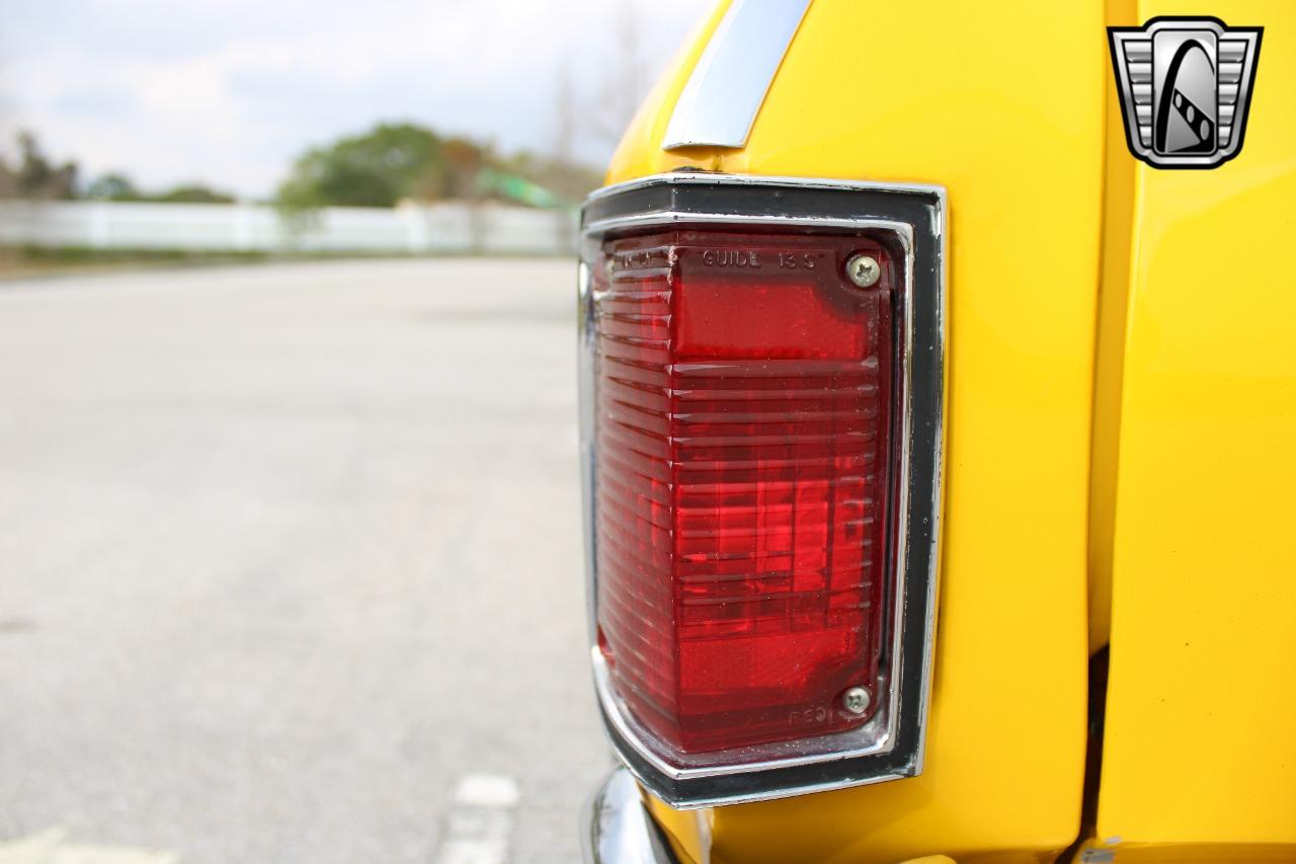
How far is the chrome tail light bezel seen at [915, 467] away from the tail light housing seen at [761, 480]? Tell me briefly.
Somewhere around 0.06 meters.
Depth to the tail light housing seen at [761, 480], please. Tell me briefly.
Maybe 0.60 meters.
Camera distance of point [1169, 501]? Tell me briefly.
That's 0.58 meters.
Distance of the chrome tail light bezel seen at [915, 467] from camera < 1 meter?
yes
distance from camera to point [1109, 135]? Tell me briefly.
Estimated at 0.57 meters.
camera to point [1184, 561] distance pls
Tell me briefly.
0.59 meters from the camera.
Would point [1295, 236] be more than 1 meter from the camera in this shot?
no
